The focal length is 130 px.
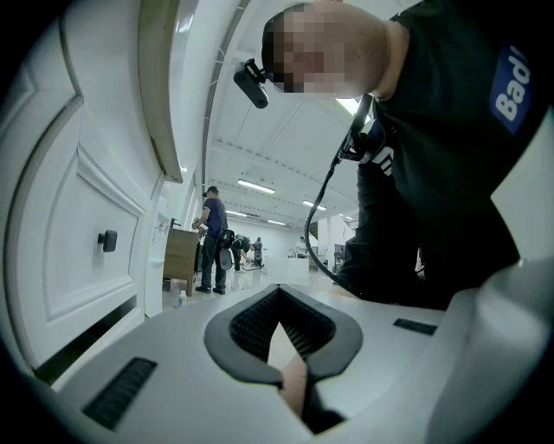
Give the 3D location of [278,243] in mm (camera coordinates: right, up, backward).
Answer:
(0, -897, -5327)

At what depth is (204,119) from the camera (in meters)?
1.79

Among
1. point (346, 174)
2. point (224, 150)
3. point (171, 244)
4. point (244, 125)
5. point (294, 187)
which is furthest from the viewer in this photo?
point (294, 187)

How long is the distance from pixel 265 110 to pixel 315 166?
184.7 cm

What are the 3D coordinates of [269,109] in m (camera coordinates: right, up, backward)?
(-0.148, 1.915, -1.840)

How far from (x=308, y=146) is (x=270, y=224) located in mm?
3426

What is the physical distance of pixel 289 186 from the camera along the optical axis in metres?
4.13

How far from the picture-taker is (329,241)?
517.7 cm

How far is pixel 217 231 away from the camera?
1595 mm

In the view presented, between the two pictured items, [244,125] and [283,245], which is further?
[283,245]

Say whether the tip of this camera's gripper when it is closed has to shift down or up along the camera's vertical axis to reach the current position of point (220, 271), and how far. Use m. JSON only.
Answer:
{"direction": "down", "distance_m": 0.598}

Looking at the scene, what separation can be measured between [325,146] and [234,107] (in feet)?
6.50

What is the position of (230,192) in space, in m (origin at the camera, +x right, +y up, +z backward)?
(-1.654, 1.022, -4.342)

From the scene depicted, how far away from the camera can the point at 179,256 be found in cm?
119.8

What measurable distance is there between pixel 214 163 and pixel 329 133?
290.7 centimetres

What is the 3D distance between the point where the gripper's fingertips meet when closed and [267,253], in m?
5.15

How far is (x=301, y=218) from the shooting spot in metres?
5.48

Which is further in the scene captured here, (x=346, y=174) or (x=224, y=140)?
(x=346, y=174)

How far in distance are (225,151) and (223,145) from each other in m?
0.16

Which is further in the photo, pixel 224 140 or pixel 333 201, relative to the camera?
pixel 333 201

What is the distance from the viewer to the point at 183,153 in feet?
4.71

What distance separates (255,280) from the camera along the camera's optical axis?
274.6 centimetres

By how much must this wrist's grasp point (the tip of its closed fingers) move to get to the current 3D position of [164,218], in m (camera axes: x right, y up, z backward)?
(-0.759, 0.076, -0.591)

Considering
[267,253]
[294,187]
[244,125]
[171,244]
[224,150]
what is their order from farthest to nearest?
[267,253], [294,187], [224,150], [244,125], [171,244]

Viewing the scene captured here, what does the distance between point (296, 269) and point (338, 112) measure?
136.72 inches

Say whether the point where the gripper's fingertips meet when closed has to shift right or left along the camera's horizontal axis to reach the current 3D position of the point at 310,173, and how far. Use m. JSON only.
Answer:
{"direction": "right", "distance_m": 0.899}

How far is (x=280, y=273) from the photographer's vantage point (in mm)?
3402
